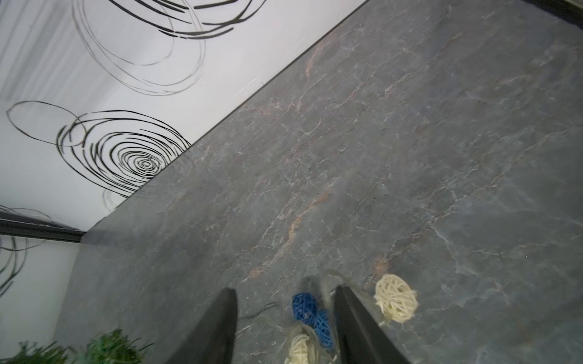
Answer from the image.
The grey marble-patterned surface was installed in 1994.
Prompt: How far left/right must the TCP travel to sit in line with the cream ball @ (395, 301)? I need it in centimetres. No need to be exact.
Response: Close to 10 centimetres right.

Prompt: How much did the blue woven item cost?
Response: The photo can't tell me its price.

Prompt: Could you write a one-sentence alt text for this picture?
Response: Dark gripper fingers reach over a grey, marble-patterned surface with blue and cream woven items, beside a white wall with black swirls.

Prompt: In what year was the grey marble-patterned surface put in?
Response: In 1994.

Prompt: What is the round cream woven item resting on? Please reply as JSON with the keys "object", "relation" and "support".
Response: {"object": "round cream woven item", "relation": "on", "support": "grey marble-patterned surface"}

